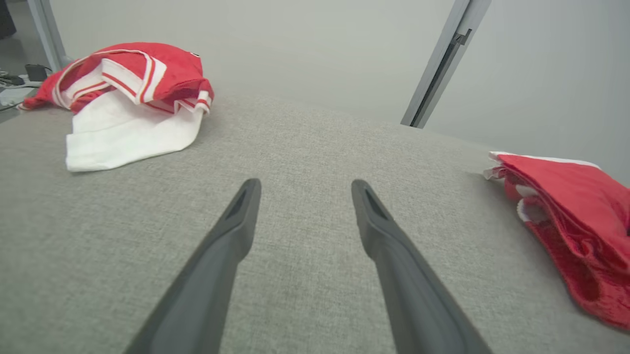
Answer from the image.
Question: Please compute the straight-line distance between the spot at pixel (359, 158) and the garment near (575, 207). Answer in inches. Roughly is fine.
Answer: From the spot at pixel (359, 158) to the garment near (575, 207) it is 7 in.

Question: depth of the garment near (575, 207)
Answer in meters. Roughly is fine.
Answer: Along the camera's viewing axis, the garment near (575, 207) is 0.18 m out.

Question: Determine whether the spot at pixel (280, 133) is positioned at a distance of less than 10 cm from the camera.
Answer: No.

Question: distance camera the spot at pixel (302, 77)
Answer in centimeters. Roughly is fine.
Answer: Measured from the camera, the spot at pixel (302, 77) is 63 cm away.

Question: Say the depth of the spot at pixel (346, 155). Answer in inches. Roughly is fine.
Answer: The distance from the camera to the spot at pixel (346, 155) is 10 in.

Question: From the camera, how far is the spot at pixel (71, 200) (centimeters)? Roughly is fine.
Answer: Measured from the camera, the spot at pixel (71, 200) is 16 cm away.

